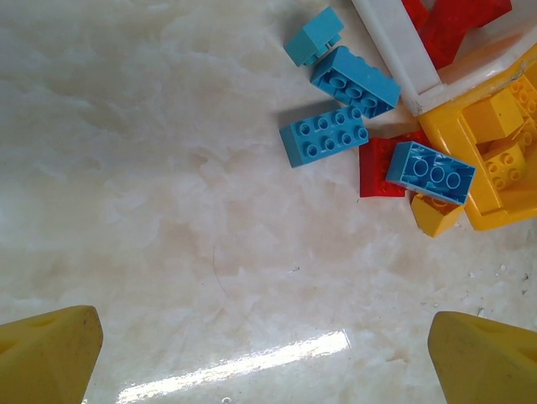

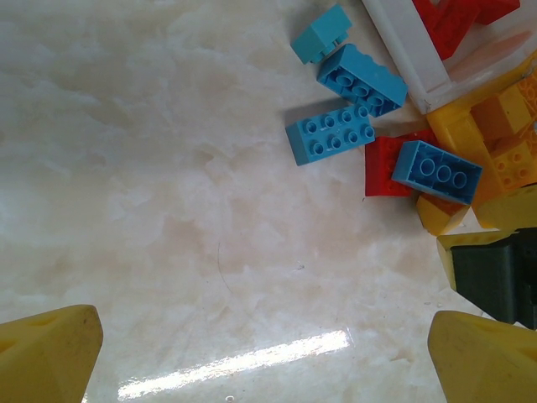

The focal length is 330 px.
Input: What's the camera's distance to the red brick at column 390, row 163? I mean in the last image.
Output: approximately 10.5 inches
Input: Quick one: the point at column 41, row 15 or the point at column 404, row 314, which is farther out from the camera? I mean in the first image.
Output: the point at column 404, row 314
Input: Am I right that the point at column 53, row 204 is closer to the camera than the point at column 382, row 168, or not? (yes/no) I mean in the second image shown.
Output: yes
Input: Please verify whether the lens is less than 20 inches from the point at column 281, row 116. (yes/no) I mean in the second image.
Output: yes
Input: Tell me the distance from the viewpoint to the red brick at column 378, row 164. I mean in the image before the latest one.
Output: approximately 10.5 inches
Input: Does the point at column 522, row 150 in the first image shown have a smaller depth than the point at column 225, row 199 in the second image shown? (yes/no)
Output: no
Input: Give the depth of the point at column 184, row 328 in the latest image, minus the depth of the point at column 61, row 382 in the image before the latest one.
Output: 5.7 inches
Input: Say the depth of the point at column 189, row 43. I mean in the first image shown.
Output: approximately 9.2 inches
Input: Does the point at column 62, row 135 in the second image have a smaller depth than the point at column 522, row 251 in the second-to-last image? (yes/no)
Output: yes
